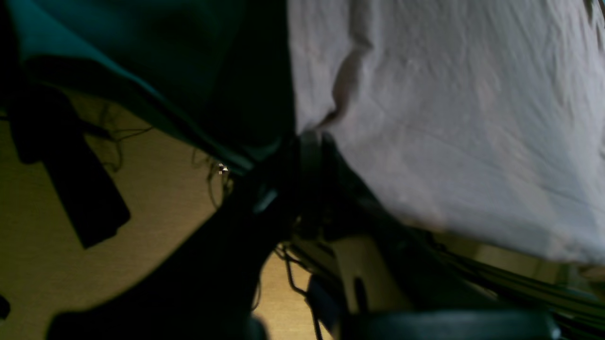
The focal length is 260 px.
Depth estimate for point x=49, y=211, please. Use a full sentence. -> The distance between the lens and point x=49, y=211 is 0.689 metres.
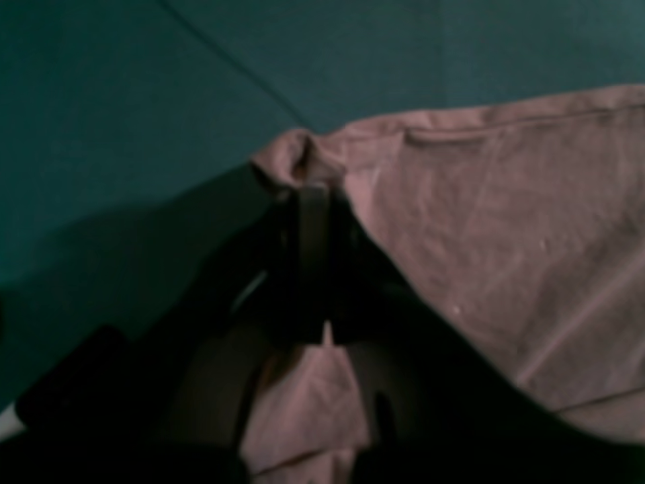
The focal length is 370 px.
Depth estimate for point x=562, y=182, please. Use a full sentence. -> The distance between the lens and point x=562, y=182 is 0.170 metres.
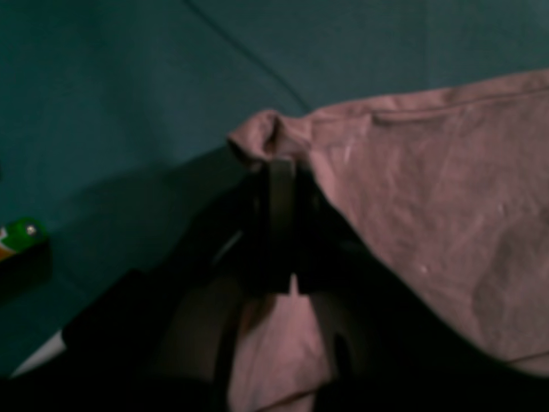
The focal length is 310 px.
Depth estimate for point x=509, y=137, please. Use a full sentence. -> The distance between the lens and point x=509, y=137 is 0.158 metres.
